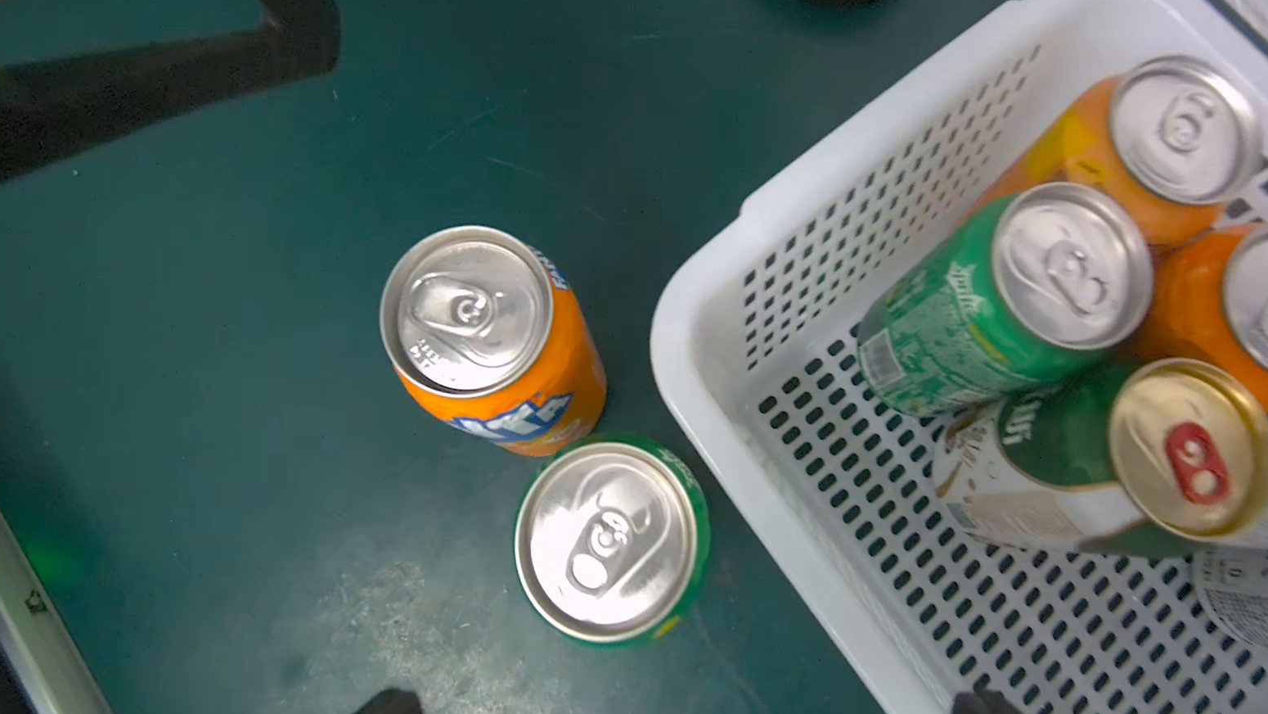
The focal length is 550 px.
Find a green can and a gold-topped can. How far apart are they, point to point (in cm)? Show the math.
Green can: at (1028, 291), depth ≈ 18.1 cm
Gold-topped can: at (1131, 458), depth ≈ 17.5 cm
Gap across the image ≈ 5.8 cm
Depth gap = 18.1 − 17.5 = 0.6 cm
Straight-line distance = √(gap across the image² + depth gap²) = √(5.8² + 0.6²) = 5.8 cm
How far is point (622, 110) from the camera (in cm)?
33.2
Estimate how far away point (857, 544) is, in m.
0.281
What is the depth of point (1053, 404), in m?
0.200
